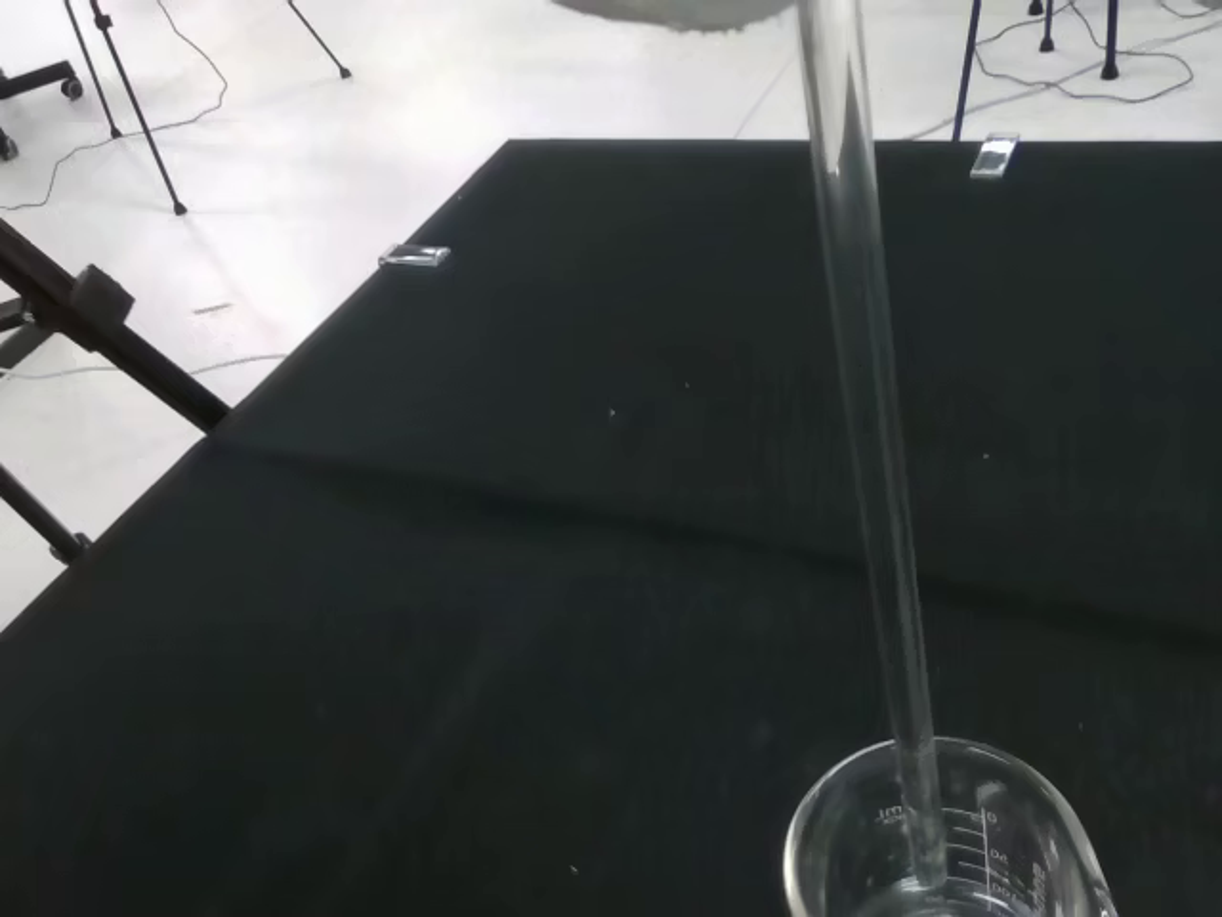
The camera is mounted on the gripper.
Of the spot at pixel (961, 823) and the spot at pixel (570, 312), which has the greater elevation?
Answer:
the spot at pixel (961, 823)
